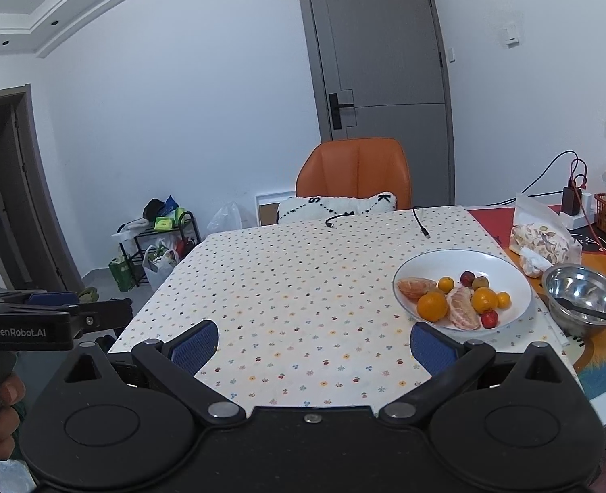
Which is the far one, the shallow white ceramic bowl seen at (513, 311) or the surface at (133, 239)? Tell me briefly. The surface at (133, 239) is more distant.
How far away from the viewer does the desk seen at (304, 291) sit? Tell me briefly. The desk seen at (304, 291) sits about 50.2cm away.
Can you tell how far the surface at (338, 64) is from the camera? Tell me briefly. Maybe 163.7cm.
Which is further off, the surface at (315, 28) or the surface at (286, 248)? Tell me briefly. It would be the surface at (315, 28).
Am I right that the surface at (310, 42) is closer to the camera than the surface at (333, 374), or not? no
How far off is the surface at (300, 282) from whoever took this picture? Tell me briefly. Close to 52.9cm.
